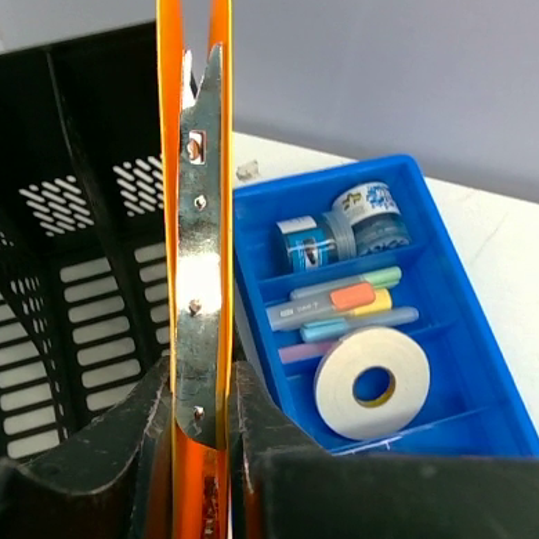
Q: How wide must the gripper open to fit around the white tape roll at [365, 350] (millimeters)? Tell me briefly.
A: The true width of the white tape roll at [365, 350] is 107mm.
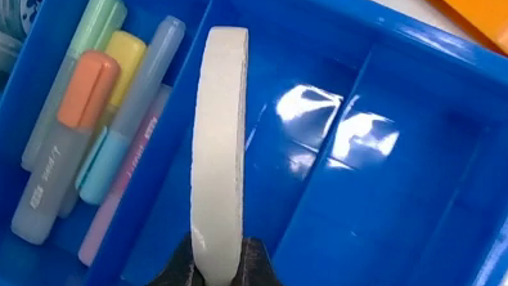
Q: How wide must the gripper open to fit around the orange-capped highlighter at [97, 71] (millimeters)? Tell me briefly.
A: The true width of the orange-capped highlighter at [97, 71] is 23mm.
